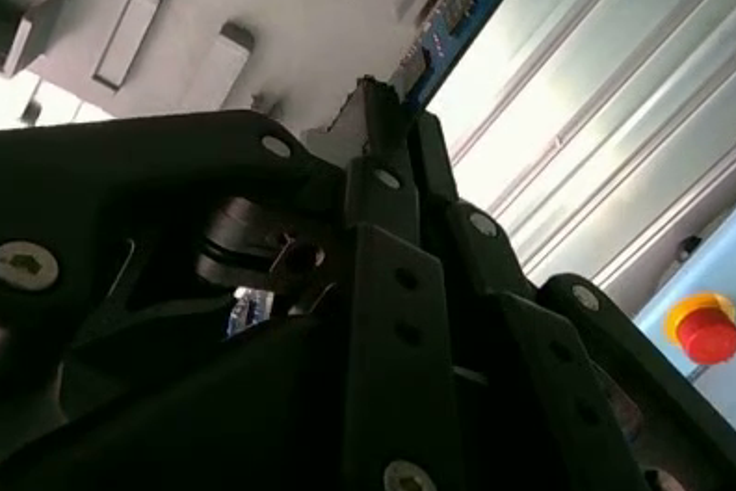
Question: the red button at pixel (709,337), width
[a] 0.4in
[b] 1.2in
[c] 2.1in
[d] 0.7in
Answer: [b] 1.2in

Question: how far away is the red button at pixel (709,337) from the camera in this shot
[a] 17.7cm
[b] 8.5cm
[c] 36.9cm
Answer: [c] 36.9cm

